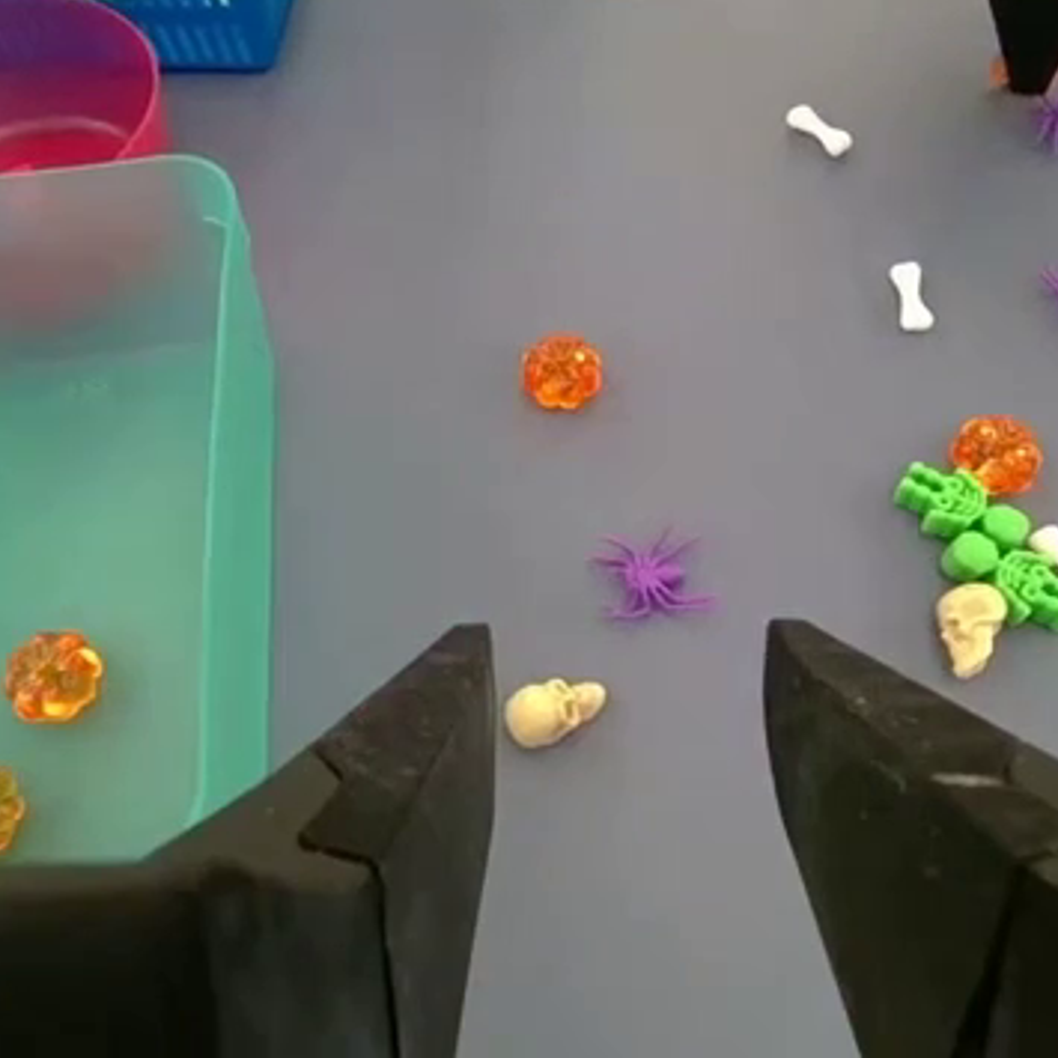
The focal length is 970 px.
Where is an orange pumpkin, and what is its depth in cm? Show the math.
Position in the image: (561, 374)
Edges: (523, 372), (603, 372)
Span in pixels = 603 - 523 = 80 px
Actual span ~ 2.4 cm
Distance = focal length * actual span / span in pixels = 970 * 2.4 / 80 = 29.1 cm
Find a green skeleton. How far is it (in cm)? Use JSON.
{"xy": [987, 543], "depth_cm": 25.3}
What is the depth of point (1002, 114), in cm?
34.9
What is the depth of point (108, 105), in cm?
34.8
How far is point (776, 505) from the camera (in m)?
0.272
